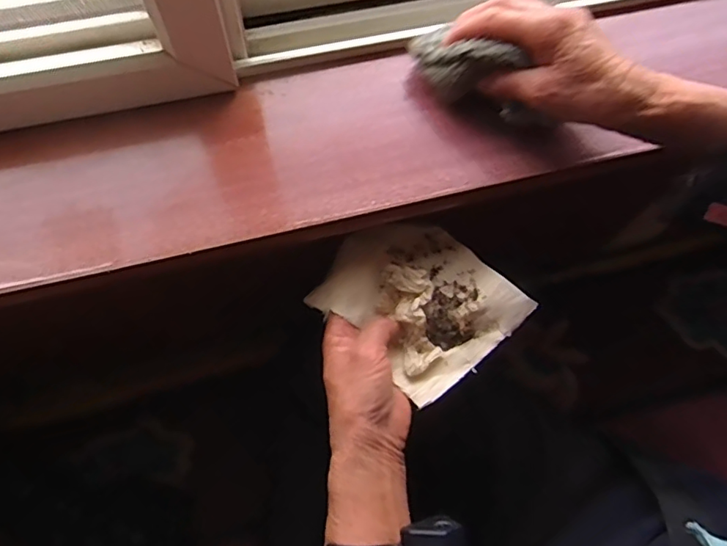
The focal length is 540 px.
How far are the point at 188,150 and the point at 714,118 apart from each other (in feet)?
1.10

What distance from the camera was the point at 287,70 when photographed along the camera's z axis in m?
0.41

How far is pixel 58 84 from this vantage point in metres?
0.36

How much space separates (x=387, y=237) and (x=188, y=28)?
0.19 m

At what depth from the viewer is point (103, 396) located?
1.944 ft

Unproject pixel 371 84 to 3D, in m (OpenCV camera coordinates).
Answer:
(0.006, -0.141, 0.404)

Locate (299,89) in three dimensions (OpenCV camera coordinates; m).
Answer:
(-0.048, -0.137, 0.402)

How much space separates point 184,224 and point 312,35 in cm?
17.9

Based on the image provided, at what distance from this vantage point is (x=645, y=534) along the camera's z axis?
0.37 meters

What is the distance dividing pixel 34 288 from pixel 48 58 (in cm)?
14.9

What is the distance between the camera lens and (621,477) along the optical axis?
44.2 cm

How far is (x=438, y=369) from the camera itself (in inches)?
15.44

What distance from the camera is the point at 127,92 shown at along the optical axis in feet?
1.22

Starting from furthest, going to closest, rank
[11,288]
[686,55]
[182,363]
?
1. [182,363]
2. [686,55]
3. [11,288]

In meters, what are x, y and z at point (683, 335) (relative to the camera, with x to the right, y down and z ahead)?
(0.396, 0.078, 0.668)

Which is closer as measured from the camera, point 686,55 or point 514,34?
point 514,34

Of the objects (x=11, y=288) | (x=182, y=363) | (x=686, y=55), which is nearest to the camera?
(x=11, y=288)

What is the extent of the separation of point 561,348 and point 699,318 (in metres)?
0.19

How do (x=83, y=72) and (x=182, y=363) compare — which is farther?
(x=182, y=363)

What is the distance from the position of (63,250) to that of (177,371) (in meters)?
0.30

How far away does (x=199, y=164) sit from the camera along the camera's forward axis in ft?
1.24

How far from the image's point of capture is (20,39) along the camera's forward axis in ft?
1.13

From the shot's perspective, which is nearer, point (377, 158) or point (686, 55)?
point (377, 158)
